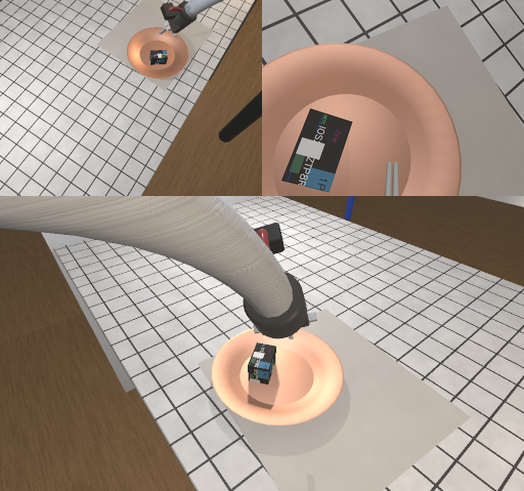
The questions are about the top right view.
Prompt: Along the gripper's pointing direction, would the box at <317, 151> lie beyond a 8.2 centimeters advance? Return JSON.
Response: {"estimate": false}

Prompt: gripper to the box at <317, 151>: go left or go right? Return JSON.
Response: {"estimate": "left"}

